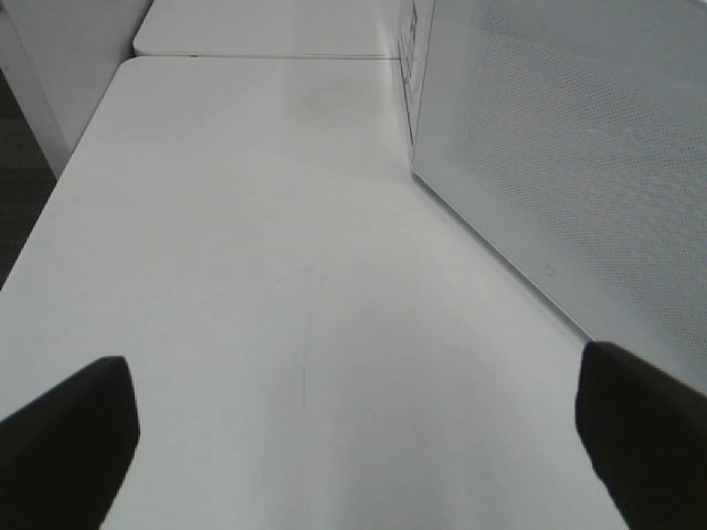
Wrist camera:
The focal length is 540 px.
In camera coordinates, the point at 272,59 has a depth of 28 inches.
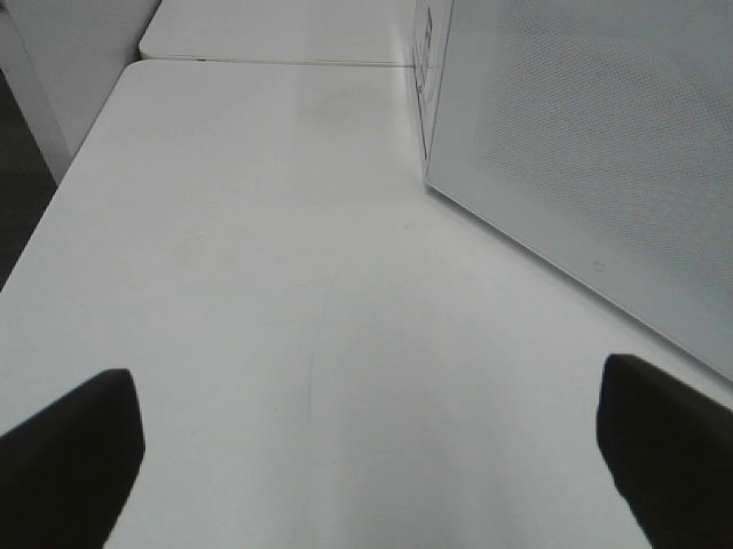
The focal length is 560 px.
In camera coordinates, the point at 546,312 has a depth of 18 inches.
